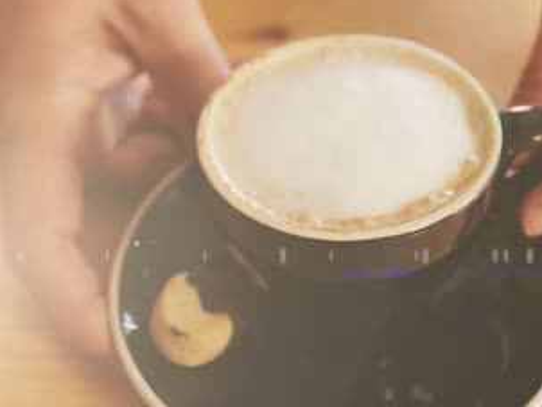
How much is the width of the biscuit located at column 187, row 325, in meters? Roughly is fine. ~0.03 m
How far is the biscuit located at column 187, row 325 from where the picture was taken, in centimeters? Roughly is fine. ~39 cm
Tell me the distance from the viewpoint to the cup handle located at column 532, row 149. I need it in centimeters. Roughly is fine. ~39 cm
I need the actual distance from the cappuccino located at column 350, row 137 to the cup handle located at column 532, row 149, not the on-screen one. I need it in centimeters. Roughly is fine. ~6 cm
